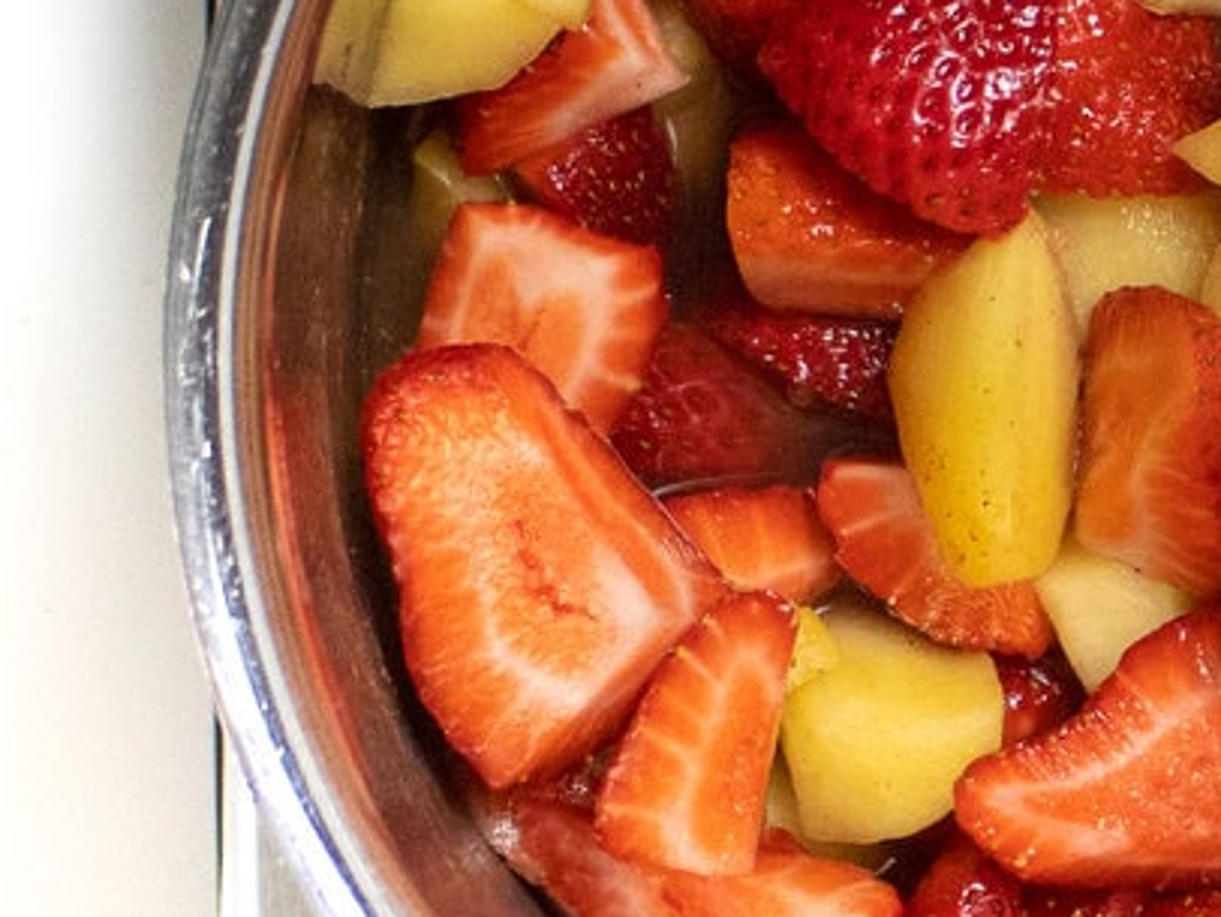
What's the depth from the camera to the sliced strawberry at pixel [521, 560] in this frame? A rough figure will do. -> Around 41 centimetres.
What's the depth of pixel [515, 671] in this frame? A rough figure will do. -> Around 41 centimetres.
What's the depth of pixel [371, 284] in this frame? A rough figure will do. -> Around 42 centimetres.
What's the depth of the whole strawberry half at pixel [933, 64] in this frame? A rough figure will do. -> Around 41 centimetres.
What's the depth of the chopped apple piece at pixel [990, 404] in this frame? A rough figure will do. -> Around 43 centimetres.
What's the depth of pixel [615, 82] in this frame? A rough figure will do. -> Around 42 centimetres.
